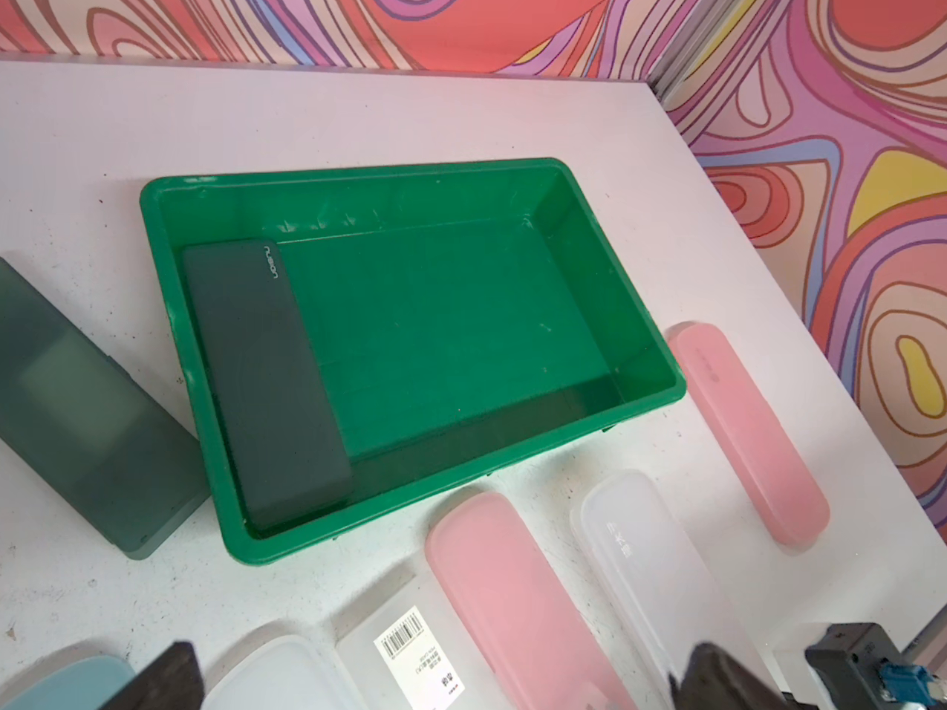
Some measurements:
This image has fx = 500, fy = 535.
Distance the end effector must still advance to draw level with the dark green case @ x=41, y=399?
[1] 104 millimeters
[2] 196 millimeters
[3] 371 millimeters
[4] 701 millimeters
[2]
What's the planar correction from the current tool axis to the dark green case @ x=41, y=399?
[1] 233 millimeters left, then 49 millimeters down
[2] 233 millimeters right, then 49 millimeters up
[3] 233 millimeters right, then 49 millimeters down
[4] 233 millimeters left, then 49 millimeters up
[1]
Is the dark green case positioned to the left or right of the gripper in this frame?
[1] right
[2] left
[2]
